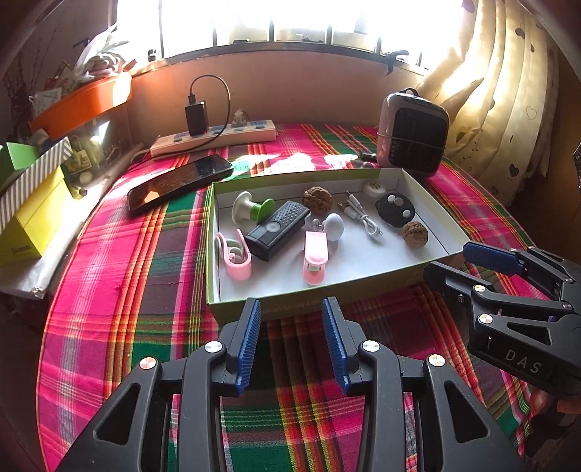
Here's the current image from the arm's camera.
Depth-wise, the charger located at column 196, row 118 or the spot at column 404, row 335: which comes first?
spot at column 404, row 335
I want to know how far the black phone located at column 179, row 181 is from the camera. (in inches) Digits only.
10.8
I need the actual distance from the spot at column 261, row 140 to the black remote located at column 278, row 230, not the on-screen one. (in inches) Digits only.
11.1
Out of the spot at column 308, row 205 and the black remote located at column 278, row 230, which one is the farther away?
spot at column 308, row 205
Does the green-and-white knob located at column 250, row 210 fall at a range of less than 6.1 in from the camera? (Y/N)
N
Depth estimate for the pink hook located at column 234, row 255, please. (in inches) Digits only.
6.9
